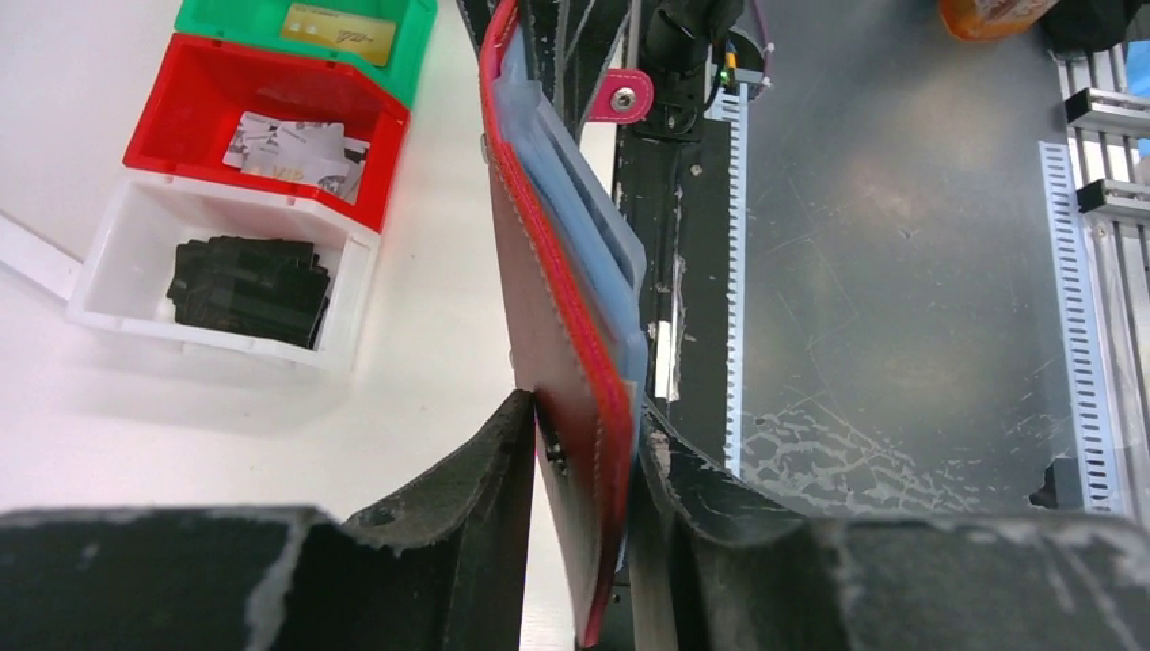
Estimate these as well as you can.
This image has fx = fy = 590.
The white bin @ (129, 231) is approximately 5 in in width.
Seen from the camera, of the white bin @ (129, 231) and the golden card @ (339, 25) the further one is the golden card.
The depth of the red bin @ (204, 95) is 19 in.
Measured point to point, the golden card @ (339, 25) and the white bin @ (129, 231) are 11 in apart.
